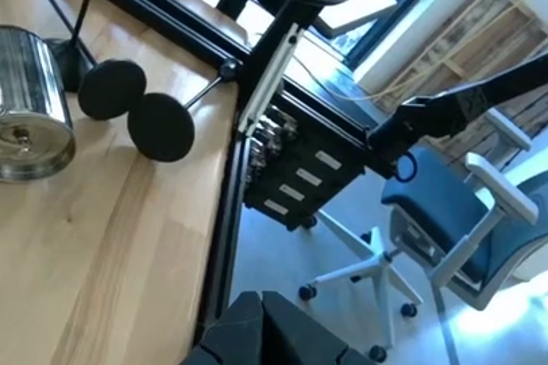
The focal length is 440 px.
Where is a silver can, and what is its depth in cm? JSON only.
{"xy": [15, 119], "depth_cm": 29.2}
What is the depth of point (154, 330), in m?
0.342
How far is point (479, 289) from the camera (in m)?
1.414
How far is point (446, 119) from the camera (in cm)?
65.2
